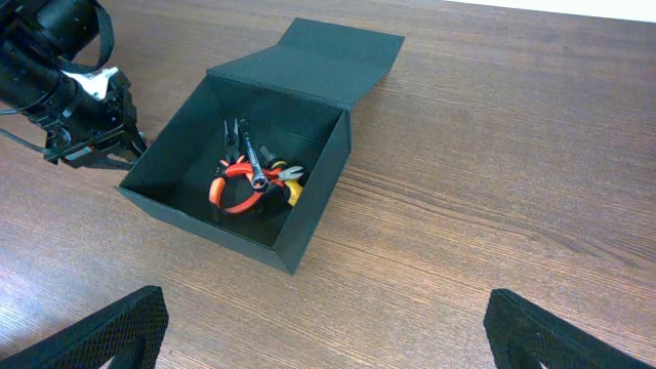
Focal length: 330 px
In camera coordinates, the surface at column 565, row 114 has a depth of 44 centimeters.
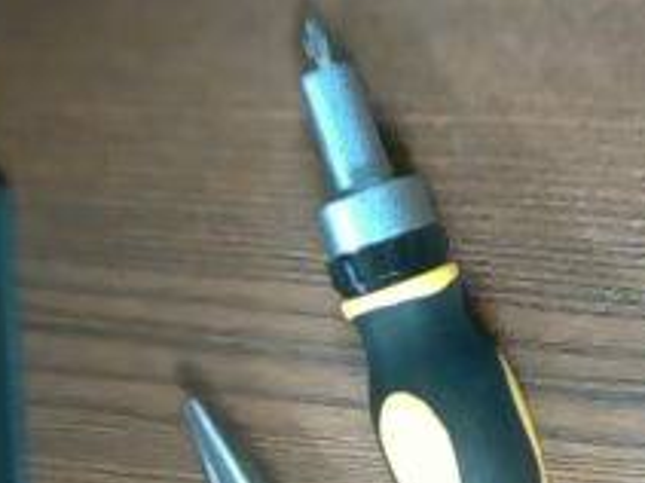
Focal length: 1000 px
In camera coordinates, the surface at column 512, row 432 has a depth of 19 centimeters.
